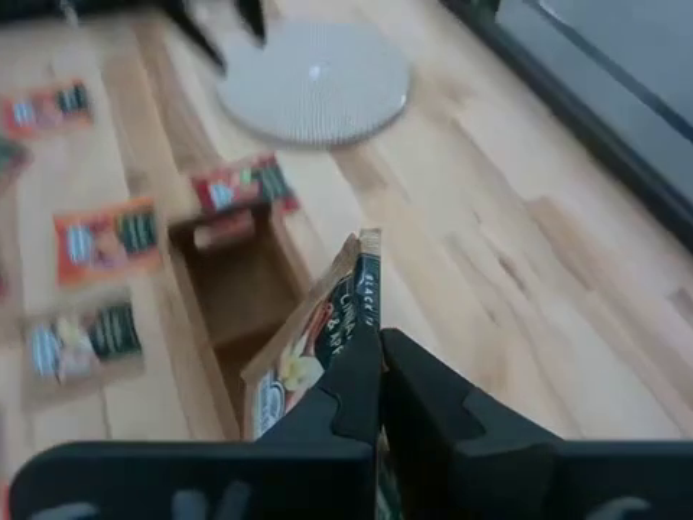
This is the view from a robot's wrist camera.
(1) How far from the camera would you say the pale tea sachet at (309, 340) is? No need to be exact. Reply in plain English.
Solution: I'd say 130 millimetres.
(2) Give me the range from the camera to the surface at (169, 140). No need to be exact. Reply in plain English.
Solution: Its depth is about 423 millimetres.
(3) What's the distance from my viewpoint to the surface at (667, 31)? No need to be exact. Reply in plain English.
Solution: Estimated at 2167 millimetres.
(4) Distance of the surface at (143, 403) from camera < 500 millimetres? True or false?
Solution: True
